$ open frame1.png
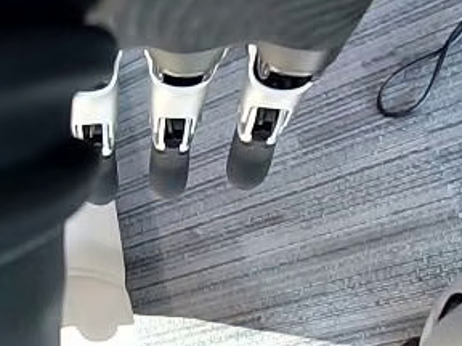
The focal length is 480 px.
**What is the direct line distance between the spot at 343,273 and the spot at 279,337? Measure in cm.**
About 10.9 centimetres

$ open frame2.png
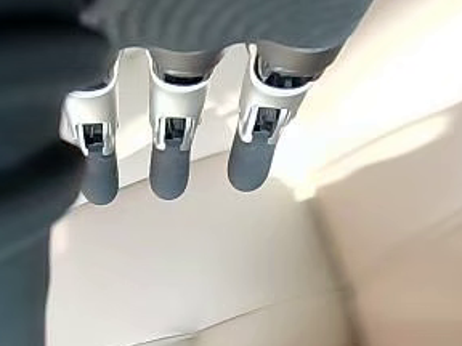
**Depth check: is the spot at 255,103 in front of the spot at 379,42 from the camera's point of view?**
Yes

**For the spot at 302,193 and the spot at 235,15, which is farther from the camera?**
The spot at 302,193

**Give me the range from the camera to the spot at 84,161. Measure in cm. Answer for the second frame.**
About 6.4 centimetres

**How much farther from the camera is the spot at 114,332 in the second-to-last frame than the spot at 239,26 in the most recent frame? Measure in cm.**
42.5 centimetres

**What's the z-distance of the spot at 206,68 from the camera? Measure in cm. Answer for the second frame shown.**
About 13.7 centimetres

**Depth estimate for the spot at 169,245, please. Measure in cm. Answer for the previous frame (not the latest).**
About 67.4 centimetres

